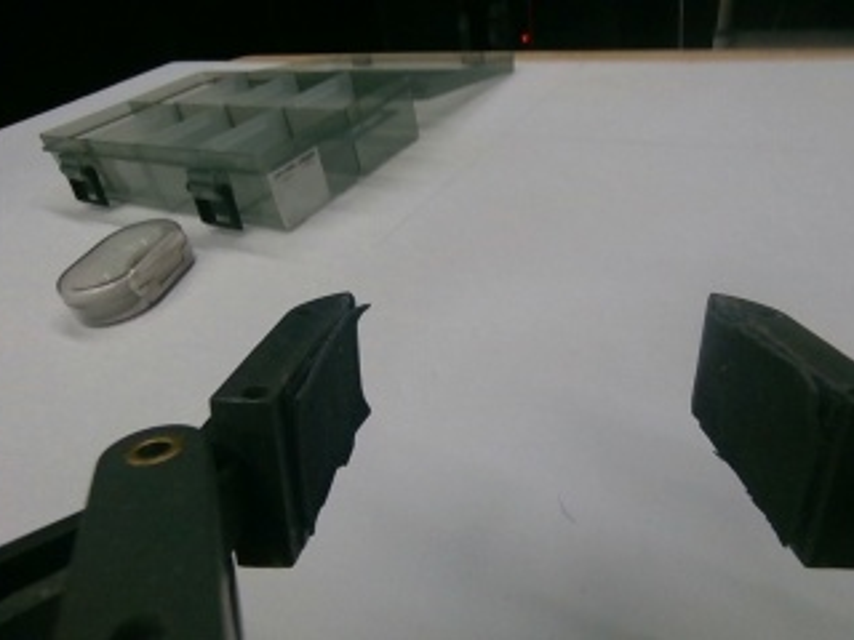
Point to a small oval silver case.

(126, 270)

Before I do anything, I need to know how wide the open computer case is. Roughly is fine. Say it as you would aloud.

No open computer case visible

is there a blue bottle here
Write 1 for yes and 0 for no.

0

